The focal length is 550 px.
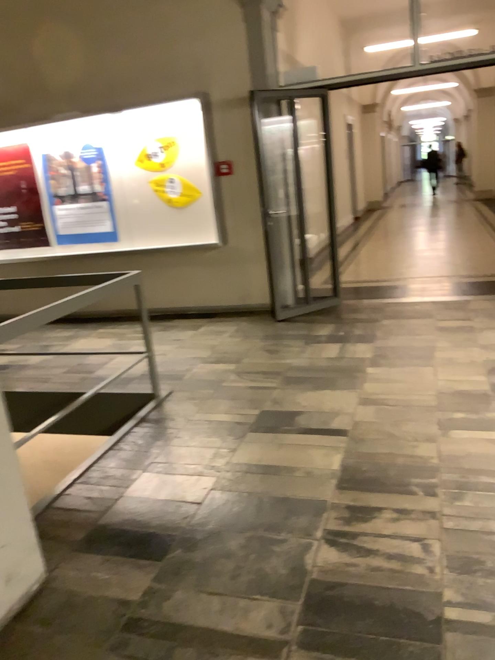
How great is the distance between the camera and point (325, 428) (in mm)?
3129

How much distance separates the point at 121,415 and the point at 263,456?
57.8 inches

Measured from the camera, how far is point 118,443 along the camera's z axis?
10.4ft

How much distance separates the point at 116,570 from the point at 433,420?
1.84m

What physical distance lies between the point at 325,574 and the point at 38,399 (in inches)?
116

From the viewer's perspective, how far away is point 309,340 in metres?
4.73

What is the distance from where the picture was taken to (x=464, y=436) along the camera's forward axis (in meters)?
2.85

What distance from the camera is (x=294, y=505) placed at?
8.02 feet

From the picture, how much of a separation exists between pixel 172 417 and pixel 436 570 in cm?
193

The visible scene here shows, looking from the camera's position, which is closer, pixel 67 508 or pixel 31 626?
pixel 31 626

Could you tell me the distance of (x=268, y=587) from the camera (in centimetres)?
198

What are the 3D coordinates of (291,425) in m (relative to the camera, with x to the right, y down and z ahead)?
(0.25, 0.57, 3.21)

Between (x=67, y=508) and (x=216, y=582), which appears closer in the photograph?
(x=216, y=582)

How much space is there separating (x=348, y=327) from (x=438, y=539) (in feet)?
9.63

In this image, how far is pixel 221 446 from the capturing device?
3.05 metres

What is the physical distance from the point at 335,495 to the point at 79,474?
1.34m

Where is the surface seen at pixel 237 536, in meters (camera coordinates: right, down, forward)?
(-0.05, 0.86, 2.28)

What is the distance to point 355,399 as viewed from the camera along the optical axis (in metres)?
3.46

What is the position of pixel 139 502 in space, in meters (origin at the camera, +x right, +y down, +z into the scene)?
(-0.51, 0.82, 2.59)

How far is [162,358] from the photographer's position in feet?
15.4
